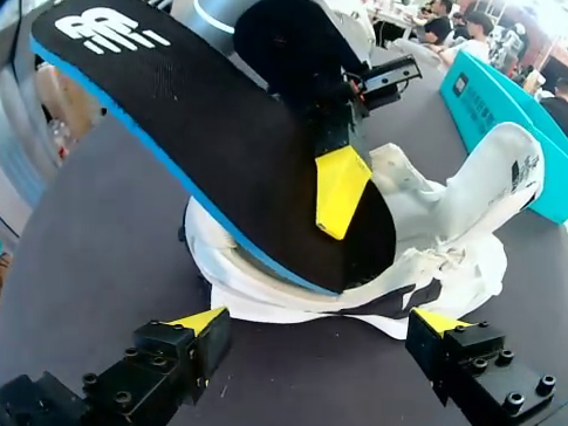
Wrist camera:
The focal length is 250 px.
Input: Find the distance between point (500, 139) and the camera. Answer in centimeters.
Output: Close to 9.8 centimeters.
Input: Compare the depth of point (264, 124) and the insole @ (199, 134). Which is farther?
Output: It would be point (264, 124).
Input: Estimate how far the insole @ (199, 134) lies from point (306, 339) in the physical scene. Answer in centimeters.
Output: Around 16.8 centimeters.
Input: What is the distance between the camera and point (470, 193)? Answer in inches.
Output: Depth: 4.6 inches.
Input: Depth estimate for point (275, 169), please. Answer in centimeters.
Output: I'd estimate 9.5 centimeters.
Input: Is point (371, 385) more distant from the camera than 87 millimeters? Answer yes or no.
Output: Yes.
